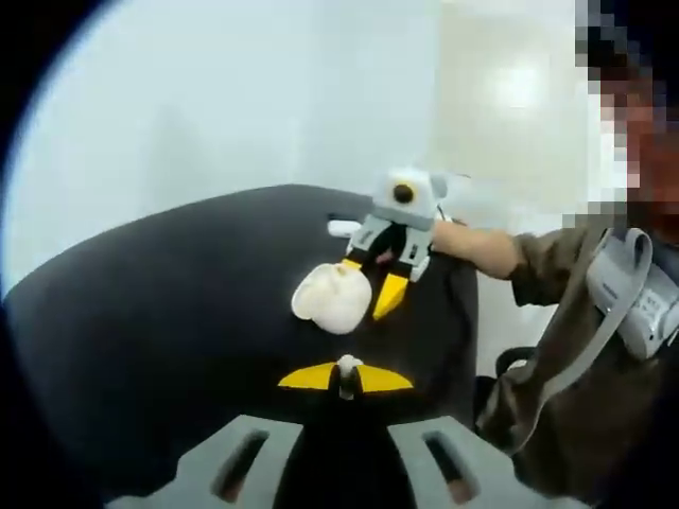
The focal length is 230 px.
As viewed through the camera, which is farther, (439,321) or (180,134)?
(180,134)

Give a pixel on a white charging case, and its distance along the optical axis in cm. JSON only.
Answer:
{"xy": [331, 297], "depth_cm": 16.8}

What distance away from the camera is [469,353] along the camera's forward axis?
0.161 metres

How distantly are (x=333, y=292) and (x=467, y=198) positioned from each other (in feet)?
2.352

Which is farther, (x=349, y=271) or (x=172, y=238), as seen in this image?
(x=172, y=238)

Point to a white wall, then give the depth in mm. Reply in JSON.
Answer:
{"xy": [213, 97], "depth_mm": 436}

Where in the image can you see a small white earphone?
(348, 370)

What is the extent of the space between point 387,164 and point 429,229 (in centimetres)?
60.6

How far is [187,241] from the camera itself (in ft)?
0.948

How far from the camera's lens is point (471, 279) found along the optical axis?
11.56 inches

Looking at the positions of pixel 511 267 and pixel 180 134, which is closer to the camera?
pixel 511 267

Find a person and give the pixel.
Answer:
[578,424]

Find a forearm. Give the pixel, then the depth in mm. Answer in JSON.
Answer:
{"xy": [482, 248], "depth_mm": 321}

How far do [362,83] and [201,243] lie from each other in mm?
810

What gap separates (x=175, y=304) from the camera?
0.540 feet

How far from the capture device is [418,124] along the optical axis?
0.660m

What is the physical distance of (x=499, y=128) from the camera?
53.4 centimetres

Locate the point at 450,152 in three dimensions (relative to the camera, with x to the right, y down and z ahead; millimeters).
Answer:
(360, -378, 654)

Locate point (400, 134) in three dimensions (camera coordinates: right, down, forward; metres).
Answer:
(0.195, -0.459, 0.702)

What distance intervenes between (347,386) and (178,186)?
0.658 meters

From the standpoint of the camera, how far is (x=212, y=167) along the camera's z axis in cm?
55.5

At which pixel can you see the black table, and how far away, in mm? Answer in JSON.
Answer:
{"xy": [160, 306], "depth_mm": 157}

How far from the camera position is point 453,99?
1.847ft
